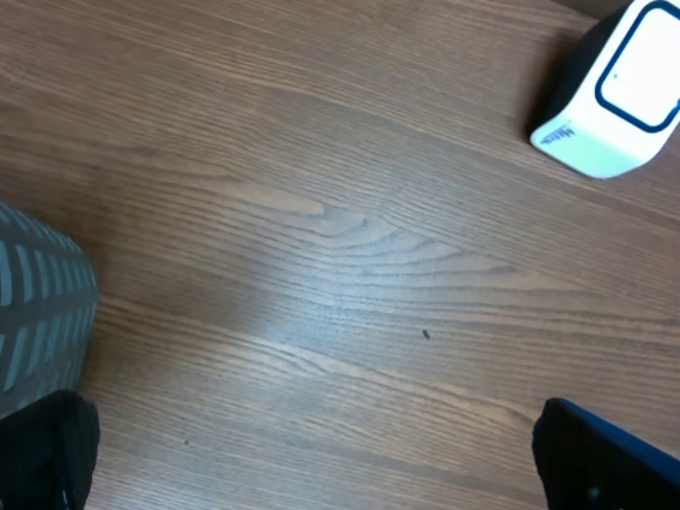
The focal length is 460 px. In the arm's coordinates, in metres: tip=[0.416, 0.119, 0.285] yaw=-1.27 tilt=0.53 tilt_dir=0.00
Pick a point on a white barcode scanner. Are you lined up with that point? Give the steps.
White barcode scanner: pixel (643, 61)
Going straight down, the gripper lands at: (250, 313)
Gap right in the image ≈ 0.300 m
Gap up in the image ≈ 0.201 m
Image right, in the arm's axes = (cos(yaw), sin(yaw)) = (cos(-1.27), sin(-1.27)) = (0.296, -0.955)
Image up, in the arm's axes = (-sin(yaw), cos(yaw)) = (0.955, 0.296)
Move = gap right * image right + gap up * image up = 0.300 * (0.296, -0.955) + 0.201 * (0.955, 0.296) = (0.281, -0.227) m
Goal = tip + move = (0.416, 0.119) + (0.281, -0.227) = (0.697, -0.108) m
Length of the move = sqrt(0.281^2 + (-0.227)^2) = 0.361 m
Lined up (within 0.02 m)? 0.361 >= 0.02, so no
